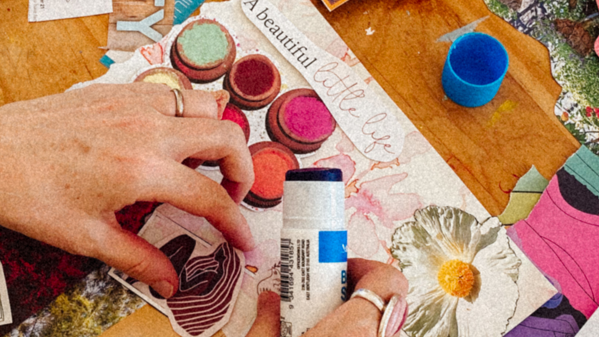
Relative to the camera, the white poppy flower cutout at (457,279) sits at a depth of 384 mm.
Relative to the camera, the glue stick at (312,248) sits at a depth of 319 mm.
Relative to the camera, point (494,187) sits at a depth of 394 mm.
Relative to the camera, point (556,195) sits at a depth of 393 mm.
